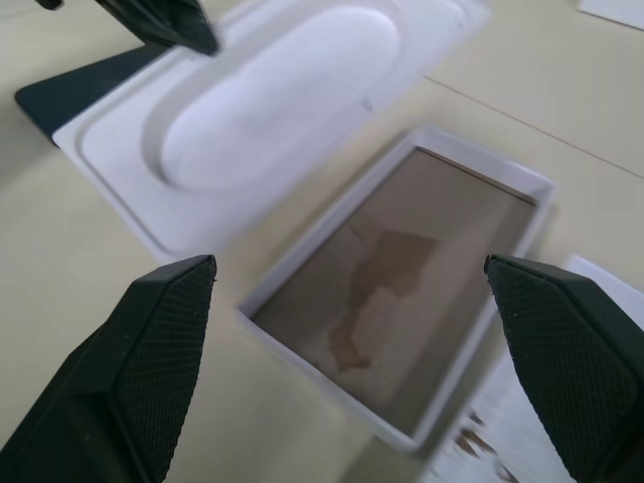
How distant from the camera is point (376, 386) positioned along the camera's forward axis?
160 millimetres

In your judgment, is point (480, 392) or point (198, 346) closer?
point (198, 346)

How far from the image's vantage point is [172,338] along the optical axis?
73 millimetres

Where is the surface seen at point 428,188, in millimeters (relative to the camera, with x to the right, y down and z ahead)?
(64, -30, 227)

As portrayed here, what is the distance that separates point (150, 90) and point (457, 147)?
0.573 feet

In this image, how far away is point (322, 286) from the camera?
18.8 cm

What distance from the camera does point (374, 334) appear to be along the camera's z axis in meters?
0.174

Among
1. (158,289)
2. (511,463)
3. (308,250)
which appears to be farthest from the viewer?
(308,250)

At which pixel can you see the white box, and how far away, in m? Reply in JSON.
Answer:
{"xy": [403, 302], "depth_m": 0.184}

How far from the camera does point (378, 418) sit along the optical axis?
15.3 centimetres

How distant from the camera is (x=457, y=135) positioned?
0.246m

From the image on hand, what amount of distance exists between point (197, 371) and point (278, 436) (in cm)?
7.8

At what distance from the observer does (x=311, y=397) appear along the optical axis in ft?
0.522

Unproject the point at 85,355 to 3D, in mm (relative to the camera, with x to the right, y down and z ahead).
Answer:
(-36, 18, 60)

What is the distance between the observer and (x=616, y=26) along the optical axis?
34.6 cm

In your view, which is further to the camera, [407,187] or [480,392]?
[407,187]

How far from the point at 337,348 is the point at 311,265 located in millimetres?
44

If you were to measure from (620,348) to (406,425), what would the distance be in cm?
10.6
